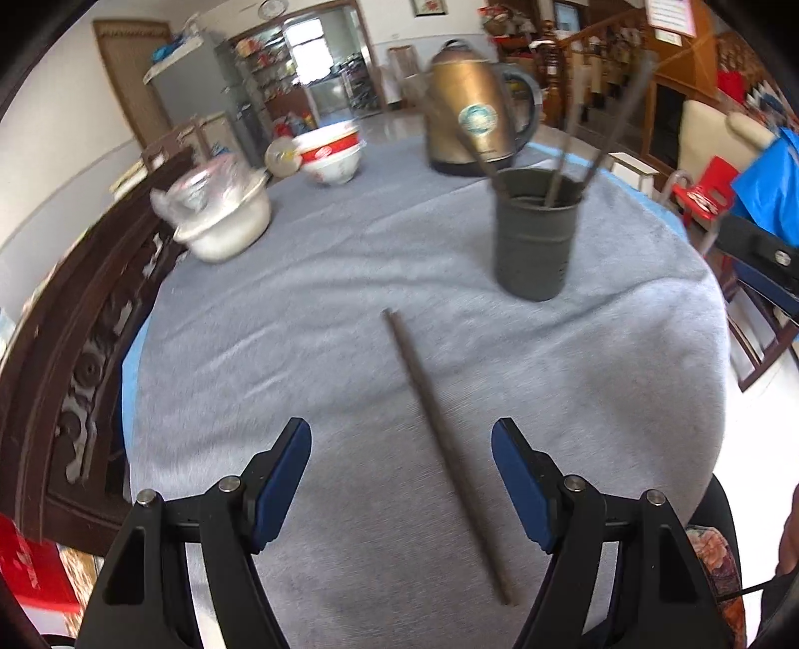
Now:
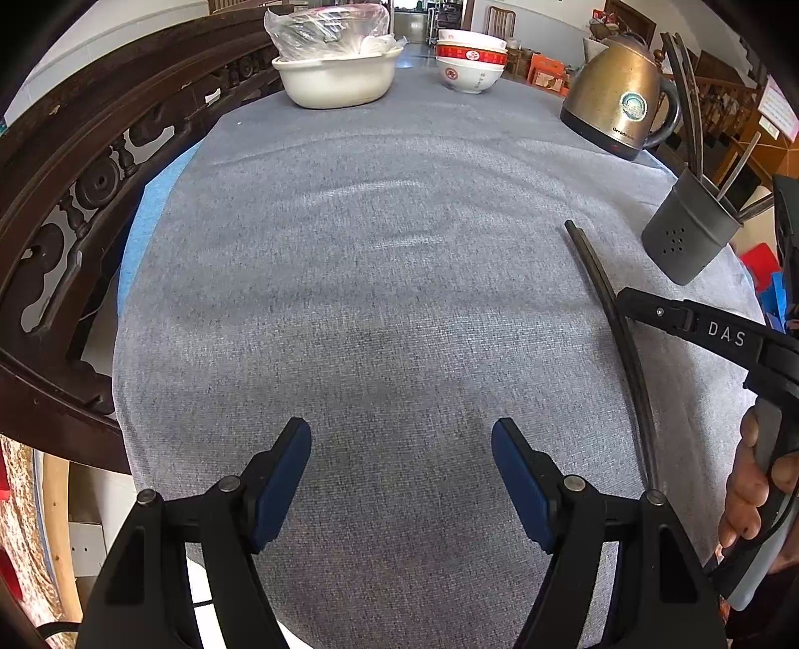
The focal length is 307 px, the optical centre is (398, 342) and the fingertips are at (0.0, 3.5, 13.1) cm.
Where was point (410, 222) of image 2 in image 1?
[269, 365]
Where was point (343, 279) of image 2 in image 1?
[231, 425]
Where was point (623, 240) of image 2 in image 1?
[462, 290]
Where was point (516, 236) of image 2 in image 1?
[343, 346]
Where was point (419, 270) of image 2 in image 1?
[271, 405]
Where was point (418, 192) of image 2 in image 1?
[275, 333]
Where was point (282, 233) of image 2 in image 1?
[201, 395]
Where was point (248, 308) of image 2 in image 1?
[189, 453]
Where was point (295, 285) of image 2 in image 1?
[209, 434]
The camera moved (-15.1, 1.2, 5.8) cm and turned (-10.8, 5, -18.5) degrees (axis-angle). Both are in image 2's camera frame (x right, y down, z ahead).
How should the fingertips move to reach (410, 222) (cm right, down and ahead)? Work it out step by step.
Match in image 1: (269, 365)
Lens distortion: too large to triangulate
Estimated depth ≈ 20.7 cm
Right of the camera ≈ 0.9 cm
Down from the camera ≈ -8.6 cm
Offset = (right, down, depth) − fingertips = (0.9, -8.6, 20.7) − (0.0, 3.5, 13.1) = (0.9, -12.1, 7.6) cm
Between the fingers? no
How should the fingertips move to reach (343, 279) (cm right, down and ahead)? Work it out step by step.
Match in image 1: (231, 425)
Lens distortion: too large to triangulate
Estimated depth ≈ 18.0 cm
Right of the camera = (x − centre x) × depth / focal length = (343 − 398) × 18.0 / 307 = -3.2 cm
Down from the camera = (y − centre y) × depth / focal length = (279 − 342) × 18.0 / 307 = -3.7 cm
Offset = (right, down, depth) − fingertips = (-3.2, -3.7, 18.0) − (0.0, 3.5, 13.1) = (-3.2, -7.2, 4.9) cm
Between the fingers? no
